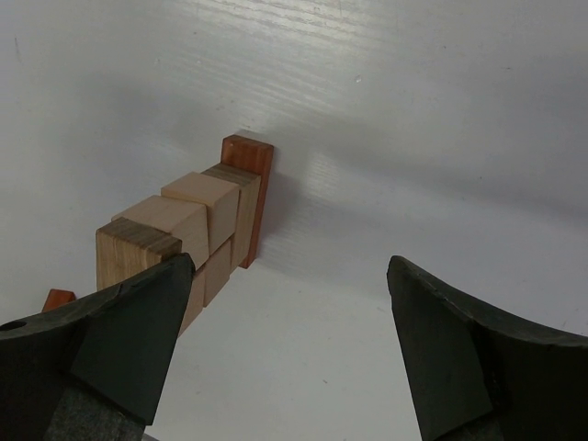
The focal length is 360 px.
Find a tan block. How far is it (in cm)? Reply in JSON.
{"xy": [217, 193], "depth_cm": 18.2}
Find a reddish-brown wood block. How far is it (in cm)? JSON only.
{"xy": [250, 155], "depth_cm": 22.3}
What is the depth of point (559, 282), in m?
0.21
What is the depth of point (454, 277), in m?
0.23
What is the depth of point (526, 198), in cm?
20.1
